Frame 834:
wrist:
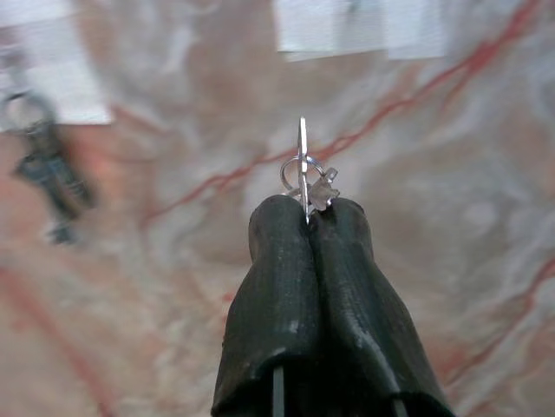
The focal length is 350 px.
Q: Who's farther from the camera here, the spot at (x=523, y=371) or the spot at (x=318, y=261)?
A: In this photo, of the spot at (x=523, y=371) and the spot at (x=318, y=261), the more distant one is the spot at (x=523, y=371).
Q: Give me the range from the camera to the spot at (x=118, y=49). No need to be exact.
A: The spot at (x=118, y=49) appears at a camera distance of 21 cm.
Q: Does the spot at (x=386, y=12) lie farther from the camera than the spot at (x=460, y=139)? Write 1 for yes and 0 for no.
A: 0
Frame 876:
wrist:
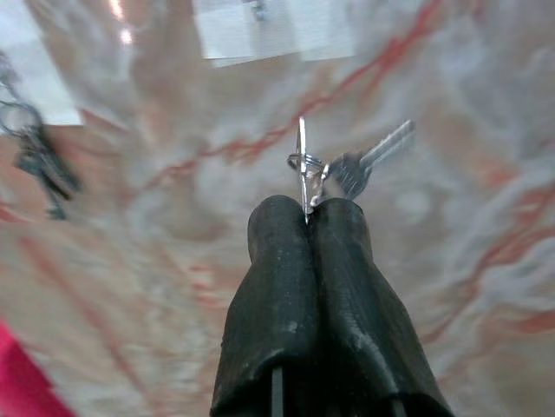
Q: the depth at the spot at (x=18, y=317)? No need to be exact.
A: The scene depth at the spot at (x=18, y=317) is 43 cm.
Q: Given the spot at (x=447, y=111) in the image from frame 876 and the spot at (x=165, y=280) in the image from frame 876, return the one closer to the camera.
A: For the spot at (x=447, y=111) in the image from frame 876 versus the spot at (x=165, y=280) in the image from frame 876, closer to the camera is the spot at (x=447, y=111) in the image from frame 876.
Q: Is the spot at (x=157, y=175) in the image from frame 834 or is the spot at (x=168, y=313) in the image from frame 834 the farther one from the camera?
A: Of the spot at (x=157, y=175) in the image from frame 834 and the spot at (x=168, y=313) in the image from frame 834, the camera is farther from the spot at (x=168, y=313) in the image from frame 834.
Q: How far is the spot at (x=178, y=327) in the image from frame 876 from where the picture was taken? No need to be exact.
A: The scene depth at the spot at (x=178, y=327) in the image from frame 876 is 39 cm.
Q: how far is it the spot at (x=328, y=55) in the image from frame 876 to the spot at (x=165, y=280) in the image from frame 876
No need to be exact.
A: The spot at (x=165, y=280) in the image from frame 876 lies at a distance from the spot at (x=328, y=55) in the image from frame 876 of about 26 cm.
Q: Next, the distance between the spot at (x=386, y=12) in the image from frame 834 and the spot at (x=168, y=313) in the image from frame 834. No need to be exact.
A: distance from the spot at (x=386, y=12) in the image from frame 834 to the spot at (x=168, y=313) in the image from frame 834 is roughly 27 cm
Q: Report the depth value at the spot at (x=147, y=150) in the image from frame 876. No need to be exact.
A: The range from the camera to the spot at (x=147, y=150) in the image from frame 876 is 28 cm.
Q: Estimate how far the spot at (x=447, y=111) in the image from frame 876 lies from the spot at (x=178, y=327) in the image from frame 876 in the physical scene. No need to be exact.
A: As the crow flies, the spot at (x=178, y=327) in the image from frame 876 to the spot at (x=447, y=111) in the image from frame 876 is 34 cm.
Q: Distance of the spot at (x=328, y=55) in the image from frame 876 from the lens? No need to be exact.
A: The spot at (x=328, y=55) in the image from frame 876 is at a depth of 22 cm.
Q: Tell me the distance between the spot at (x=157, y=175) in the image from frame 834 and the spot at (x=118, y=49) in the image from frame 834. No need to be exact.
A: The direct distance between the spot at (x=157, y=175) in the image from frame 834 and the spot at (x=118, y=49) in the image from frame 834 works out to 8 cm.
